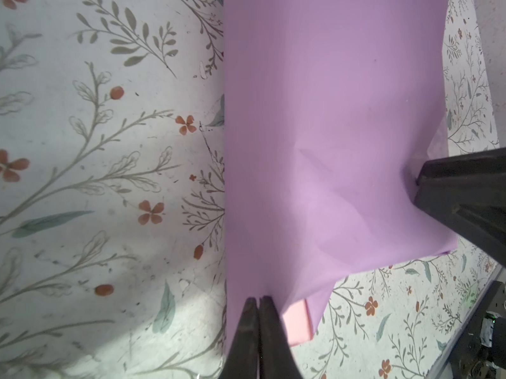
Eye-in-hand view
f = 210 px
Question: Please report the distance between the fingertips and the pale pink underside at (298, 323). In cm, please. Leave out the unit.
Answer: 9.2

